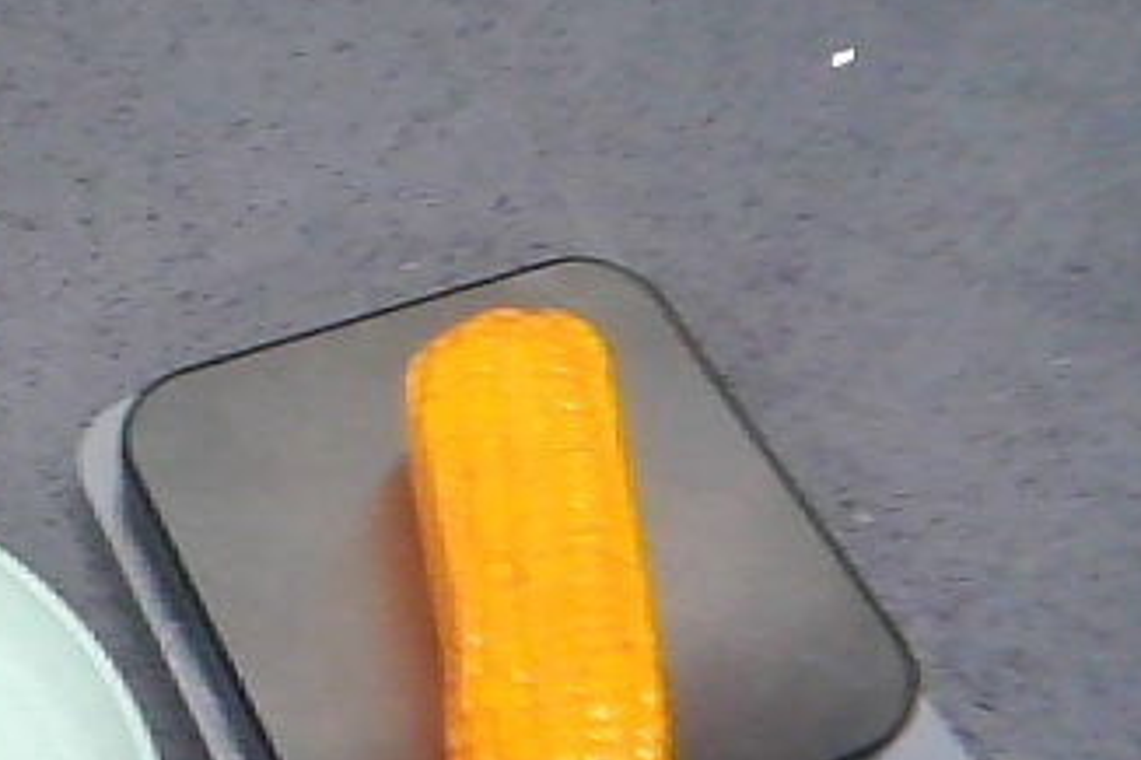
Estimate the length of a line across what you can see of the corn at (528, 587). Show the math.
Real size ≈ 4.1 cm
Endpoints: (434, 599), (646, 573)
Size in the image = √((646 - 434)² + (599 - 573)²) = 214 px
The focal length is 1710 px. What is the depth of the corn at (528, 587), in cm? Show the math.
Distance = focal length · real size / size in the image = 1710 · 4.1 / 214 = 32.8 cm
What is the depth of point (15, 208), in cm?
44.9
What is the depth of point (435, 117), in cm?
49.0
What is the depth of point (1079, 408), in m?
0.456
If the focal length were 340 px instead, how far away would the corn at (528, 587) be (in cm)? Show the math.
Distance = focal length · real size / size in the image = 340 · 4.1 / 214 = 6.5 cm
